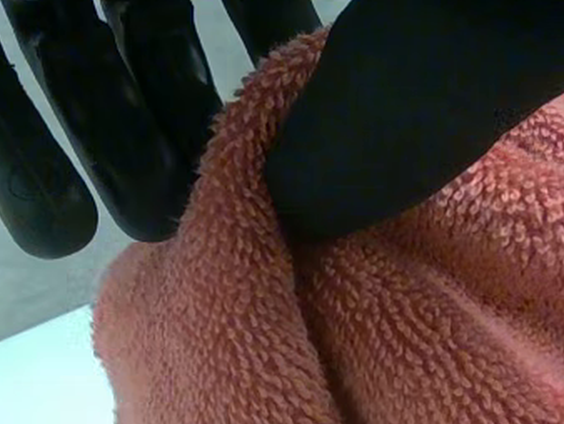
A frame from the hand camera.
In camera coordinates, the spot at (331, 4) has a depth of 75.0 cm.
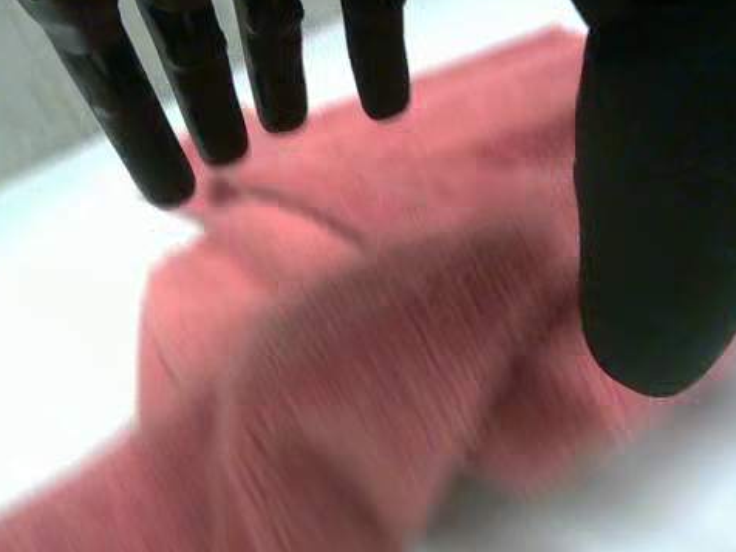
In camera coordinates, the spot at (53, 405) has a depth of 34.8 cm.
